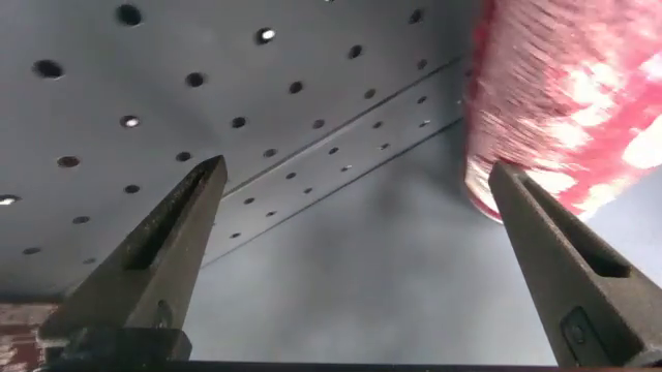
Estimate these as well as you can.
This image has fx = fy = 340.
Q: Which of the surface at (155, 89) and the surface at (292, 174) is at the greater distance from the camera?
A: The surface at (292, 174).
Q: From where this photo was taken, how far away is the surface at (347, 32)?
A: 11.5 cm.
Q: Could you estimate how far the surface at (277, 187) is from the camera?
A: 17.5 cm.
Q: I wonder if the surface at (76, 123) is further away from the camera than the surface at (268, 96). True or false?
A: False.
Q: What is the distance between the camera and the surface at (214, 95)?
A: 11.3 cm.
